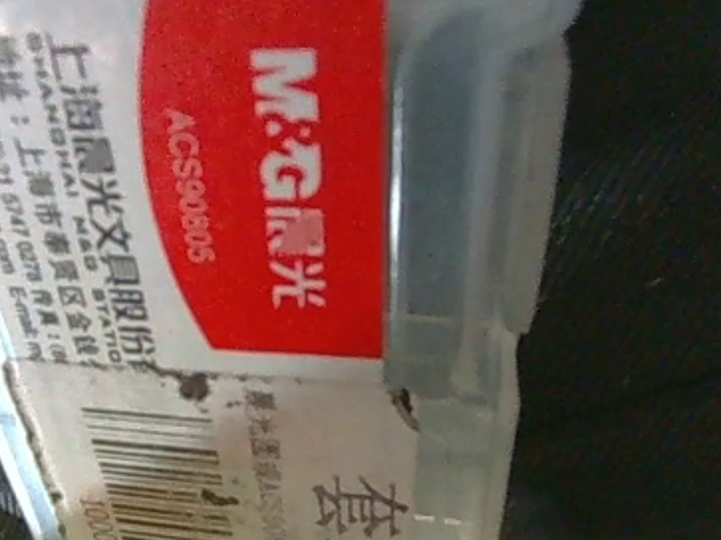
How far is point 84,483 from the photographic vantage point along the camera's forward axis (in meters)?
0.060

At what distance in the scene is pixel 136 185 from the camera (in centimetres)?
4.6

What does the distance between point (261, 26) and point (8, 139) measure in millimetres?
17

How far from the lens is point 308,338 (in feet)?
0.169

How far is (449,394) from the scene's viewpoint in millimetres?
54

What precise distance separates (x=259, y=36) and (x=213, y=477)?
1.30 inches

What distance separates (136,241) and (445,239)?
19 millimetres

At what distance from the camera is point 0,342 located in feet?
0.176

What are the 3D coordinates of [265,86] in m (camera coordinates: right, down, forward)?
(-0.005, -0.010, 0.044)

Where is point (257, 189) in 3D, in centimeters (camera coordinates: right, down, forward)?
(-0.6, -0.5, 4.6)

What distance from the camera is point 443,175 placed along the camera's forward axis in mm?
47

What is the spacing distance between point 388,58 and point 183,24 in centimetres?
1.1

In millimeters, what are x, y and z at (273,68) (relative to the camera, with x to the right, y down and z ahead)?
(-5, -11, 43)

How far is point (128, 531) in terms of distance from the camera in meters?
0.063

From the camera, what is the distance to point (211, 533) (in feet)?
0.203

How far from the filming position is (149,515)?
0.061m
